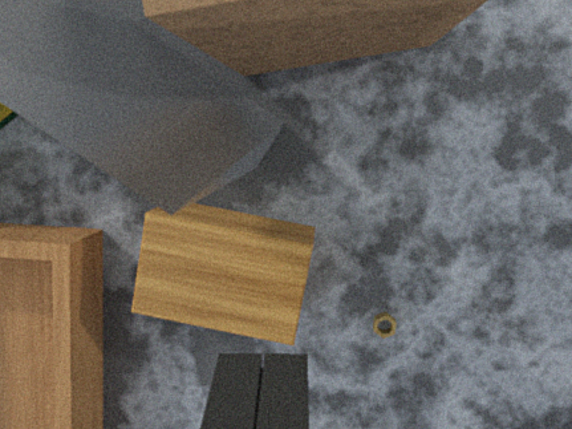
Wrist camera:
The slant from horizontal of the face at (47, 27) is 78°.
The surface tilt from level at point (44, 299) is 0°.
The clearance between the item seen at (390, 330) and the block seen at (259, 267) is 34 millimetres.
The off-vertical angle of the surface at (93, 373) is 0°.
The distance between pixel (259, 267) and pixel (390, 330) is 75 millimetres.
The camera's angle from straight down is 12°.
